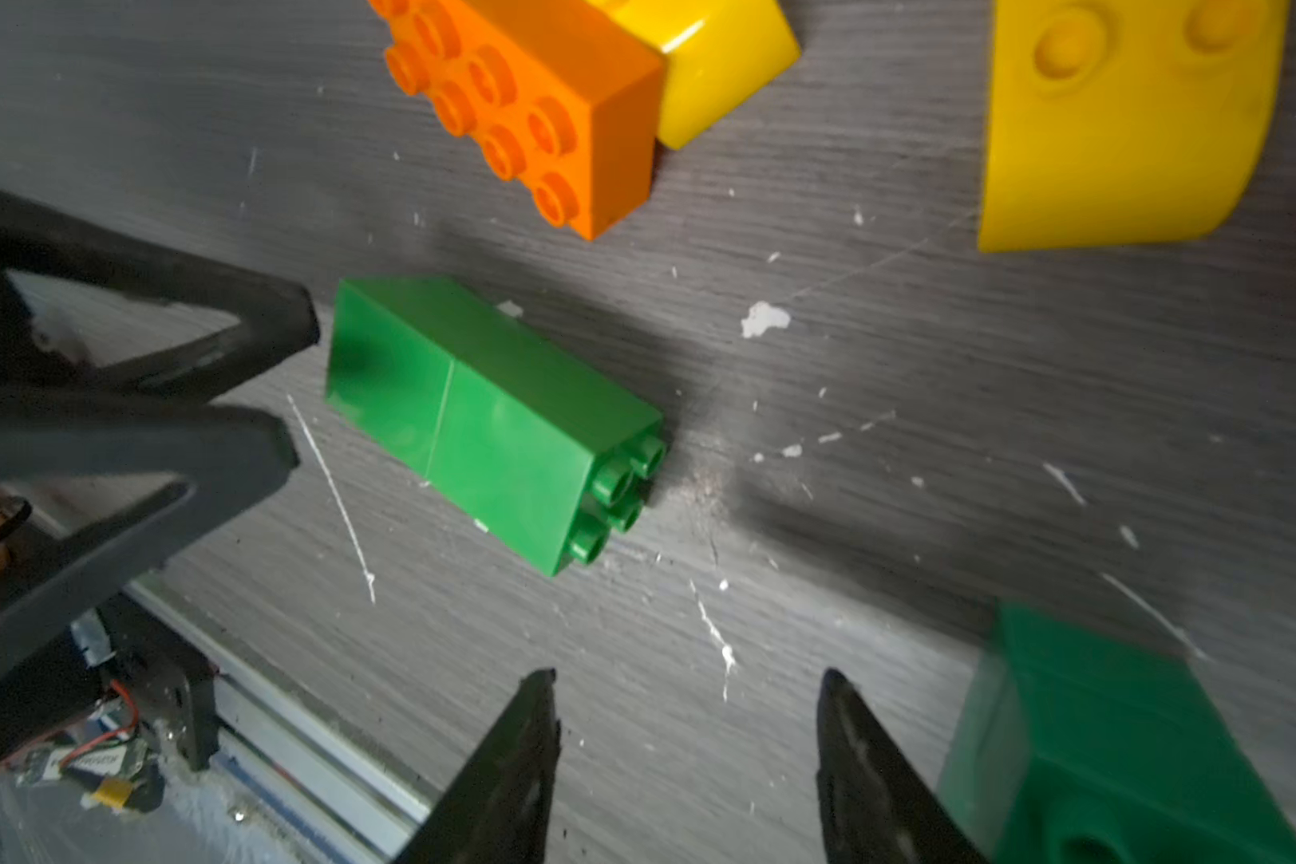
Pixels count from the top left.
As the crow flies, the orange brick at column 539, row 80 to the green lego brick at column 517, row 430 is 62 mm.
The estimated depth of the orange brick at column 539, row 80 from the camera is 94 mm.
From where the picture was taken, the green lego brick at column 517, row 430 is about 113 mm away.
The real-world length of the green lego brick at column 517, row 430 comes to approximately 85 mm.
